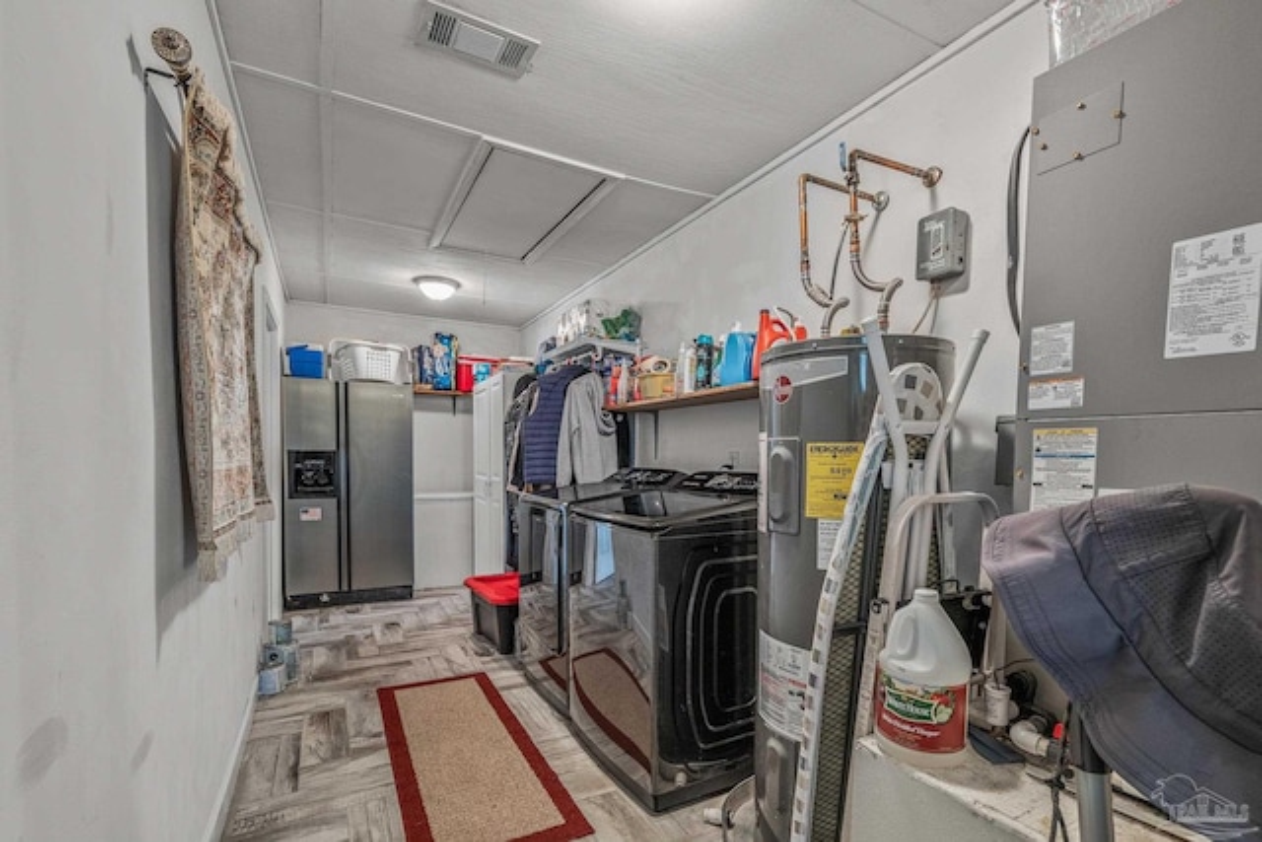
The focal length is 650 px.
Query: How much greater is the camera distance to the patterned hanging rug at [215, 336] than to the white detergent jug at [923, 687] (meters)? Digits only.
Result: 0.32
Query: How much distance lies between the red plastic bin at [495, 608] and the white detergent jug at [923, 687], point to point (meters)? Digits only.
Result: 2.45
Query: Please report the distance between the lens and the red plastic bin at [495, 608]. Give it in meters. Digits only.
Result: 3.24
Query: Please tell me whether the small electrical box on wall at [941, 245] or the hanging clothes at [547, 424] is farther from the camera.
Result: hanging clothes
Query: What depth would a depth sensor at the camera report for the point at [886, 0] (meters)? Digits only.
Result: 1.66
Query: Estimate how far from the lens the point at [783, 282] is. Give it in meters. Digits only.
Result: 2.40
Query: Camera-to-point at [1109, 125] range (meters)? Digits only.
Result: 1.18
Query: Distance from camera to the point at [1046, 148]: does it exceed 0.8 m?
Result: yep
